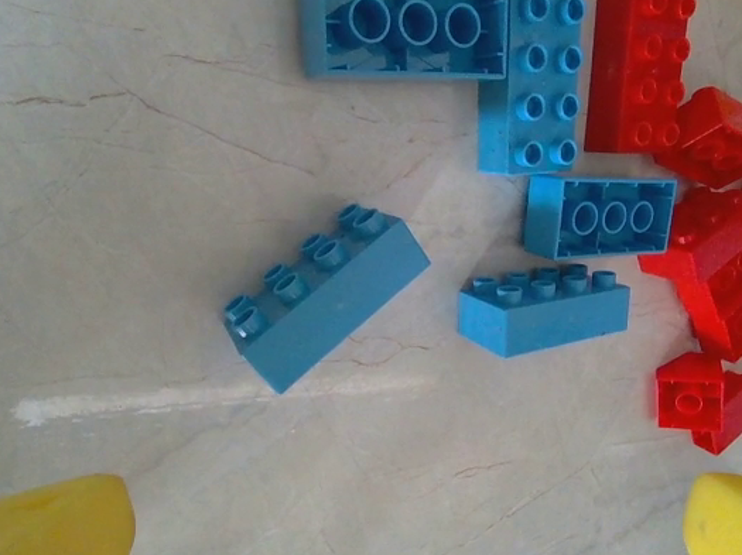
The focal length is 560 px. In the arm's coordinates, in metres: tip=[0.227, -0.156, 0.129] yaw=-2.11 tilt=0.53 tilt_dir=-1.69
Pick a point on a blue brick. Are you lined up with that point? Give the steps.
Blue brick: at (529, 109)
Going straight down, the gripper lands at: (272, 355)
Error right in the picture ~ 0.099 m
Error up in the picture ~ 0.072 m
Picture right, in the arm's axes = (cos(yaw), sin(yaw)) = (cos(-2.11), sin(-2.11)) = (-0.513, -0.858)
Picture up, in the arm's axes = (-sin(yaw), cos(yaw)) = (0.858, -0.513)
Move = error right * picture right + error up * picture up = 0.099 * (-0.513, -0.858) + 0.072 * (0.858, -0.513) = (0.011, -0.122) m
Goal = tip + move = (0.227, -0.156) + (0.011, -0.122) = (0.238, -0.278) m
Distance to move = sqrt(0.011**2 + (-0.122)**2) = 0.122 m
Lined up (within 0.02 m)? 0.122 >= 0.02, so no
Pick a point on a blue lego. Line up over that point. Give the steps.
Blue lego: at (313, 302)
Going straight down, the gripper lands at: (272, 355)
Error right in the picture ~ 0.012 m
Error up in the picture ~ 0.014 m
Picture right, in the arm's axes = (cos(yaw), sin(yaw)) = (cos(-2.11), sin(-2.11)) = (-0.513, -0.858)
Picture up, in the arm's axes = (-sin(yaw), cos(yaw)) = (0.858, -0.513)
Move = error right * picture right + error up * picture up = 0.012 * (-0.513, -0.858) + 0.014 * (0.858, -0.513) = (0.006, -0.017) m
Goal = tip + move = (0.227, -0.156) + (0.006, -0.017) = (0.233, -0.173) m
Distance to move = sqrt(0.006**2 + (-0.017)**2) = 0.018 m
Lined up to begin with (within 0.02 m)? 0.018 < 0.02, so yes
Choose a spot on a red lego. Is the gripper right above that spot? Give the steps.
Red lego: at (642, 48)
Going straight down, the gripper lands at: (272, 355)
Error right in the picture ~ 0.147 m
Error up in the picture ~ 0.095 m
Picture right, in the arm's axes = (cos(yaw), sin(yaw)) = (cos(-2.11), sin(-2.11)) = (-0.513, -0.858)
Picture up, in the arm's axes = (-sin(yaw), cos(yaw)) = (0.858, -0.513)
Move = error right * picture right + error up * picture up = 0.147 * (-0.513, -0.858) + 0.095 * (0.858, -0.513) = (0.006, -0.175) m
Goal = tip + move = (0.227, -0.156) + (0.006, -0.175) = (0.233, -0.331) m
Distance to move = sqrt(0.006**2 + (-0.175)**2) = 0.175 m
Lined up (within 0.02 m)? 0.175 >= 0.02, so no
